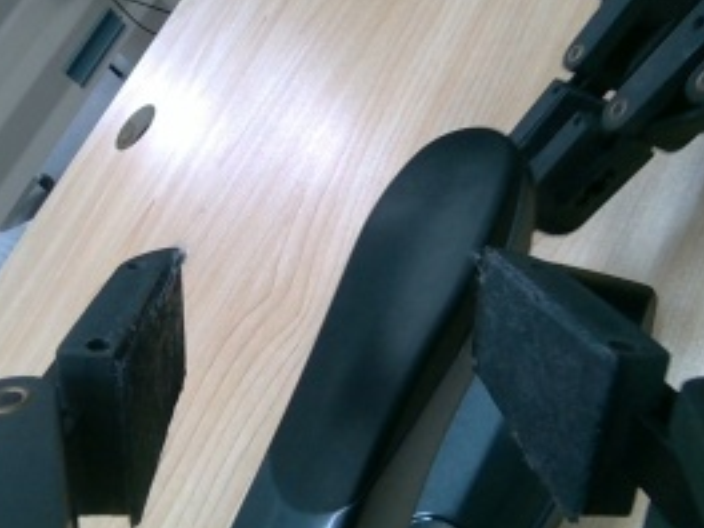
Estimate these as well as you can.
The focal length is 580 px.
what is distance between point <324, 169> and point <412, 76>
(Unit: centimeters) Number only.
6.9
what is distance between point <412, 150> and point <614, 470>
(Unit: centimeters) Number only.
23.0
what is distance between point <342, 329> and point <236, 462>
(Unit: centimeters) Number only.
15.1
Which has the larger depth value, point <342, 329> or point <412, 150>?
point <412, 150>
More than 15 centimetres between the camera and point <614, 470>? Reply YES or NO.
NO
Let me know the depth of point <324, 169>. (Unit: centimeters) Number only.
31.9
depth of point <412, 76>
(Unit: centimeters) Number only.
31.9
